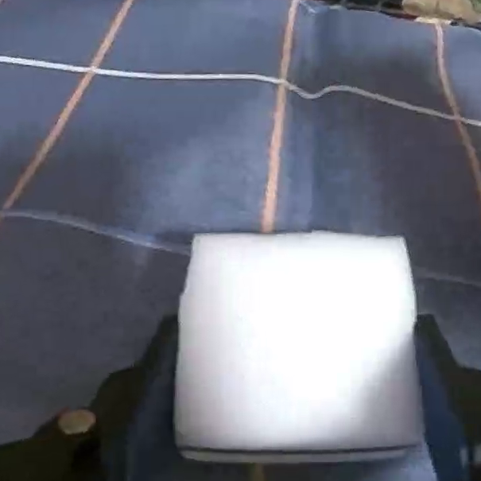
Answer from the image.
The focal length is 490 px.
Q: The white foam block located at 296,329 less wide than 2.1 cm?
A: nope
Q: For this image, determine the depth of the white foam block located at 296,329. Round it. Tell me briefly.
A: The distance between the lens and the white foam block located at 296,329 is 11 cm.
